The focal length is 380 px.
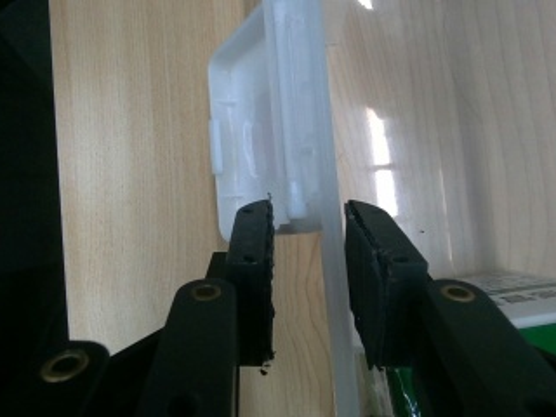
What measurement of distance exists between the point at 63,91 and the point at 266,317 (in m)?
0.178

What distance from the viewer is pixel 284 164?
73 mm

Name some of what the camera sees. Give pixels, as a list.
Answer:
- clear box (334, 287)

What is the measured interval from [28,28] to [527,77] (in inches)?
12.85

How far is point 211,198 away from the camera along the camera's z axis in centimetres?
18.7

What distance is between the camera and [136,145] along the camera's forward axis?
0.624 ft

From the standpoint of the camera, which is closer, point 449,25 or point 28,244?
point 449,25

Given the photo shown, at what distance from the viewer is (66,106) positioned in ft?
0.633

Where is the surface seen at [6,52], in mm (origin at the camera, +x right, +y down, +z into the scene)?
(-190, -109, 260)

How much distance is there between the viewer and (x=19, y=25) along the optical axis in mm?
277

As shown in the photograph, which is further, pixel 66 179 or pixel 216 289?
pixel 66 179

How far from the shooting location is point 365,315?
0.272 ft

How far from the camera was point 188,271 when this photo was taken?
185mm

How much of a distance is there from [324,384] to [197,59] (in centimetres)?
17.2

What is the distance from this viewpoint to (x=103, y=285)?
186mm

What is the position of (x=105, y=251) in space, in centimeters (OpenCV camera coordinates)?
(-8.6, 2.1, 18.7)

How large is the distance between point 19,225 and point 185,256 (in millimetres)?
111

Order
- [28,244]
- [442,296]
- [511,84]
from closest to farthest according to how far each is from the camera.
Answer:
[442,296], [511,84], [28,244]
